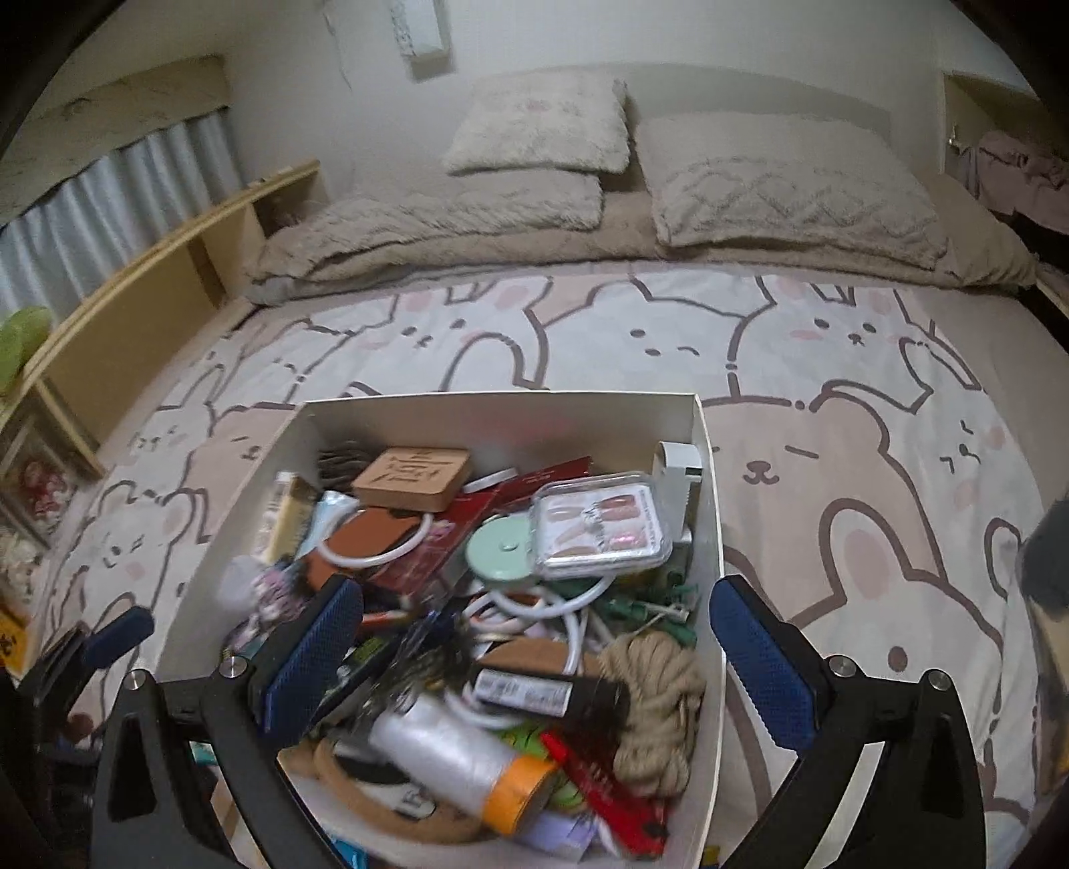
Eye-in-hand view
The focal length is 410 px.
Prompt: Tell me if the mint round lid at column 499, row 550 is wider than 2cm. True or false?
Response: true

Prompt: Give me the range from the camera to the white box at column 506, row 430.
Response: Estimated at 28.2cm.

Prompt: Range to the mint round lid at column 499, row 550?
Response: 22.6cm, roughly.

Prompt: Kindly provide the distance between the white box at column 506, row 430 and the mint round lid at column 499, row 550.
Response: About 9.0cm, straight-line.

